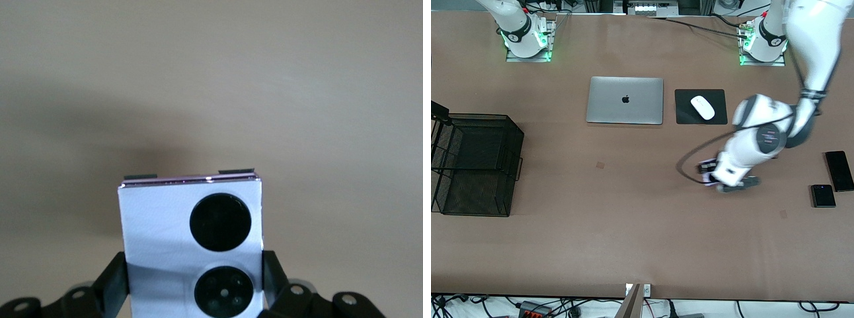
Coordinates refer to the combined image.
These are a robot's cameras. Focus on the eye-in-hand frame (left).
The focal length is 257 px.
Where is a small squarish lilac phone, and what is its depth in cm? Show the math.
Pixel: (192, 231)
Edge pixels: (124, 247), (262, 243)
Size in pixels = √((262 - 124)² + (247 - 243)²) = 138 px
Actual size ≈ 7.3 cm
Distance from the camera = focal length · actual size / size in pixels = 257 · 7.3 / 138 = 13.6 cm
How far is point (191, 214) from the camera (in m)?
0.131
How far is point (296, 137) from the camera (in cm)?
25.8
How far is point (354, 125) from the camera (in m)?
0.262
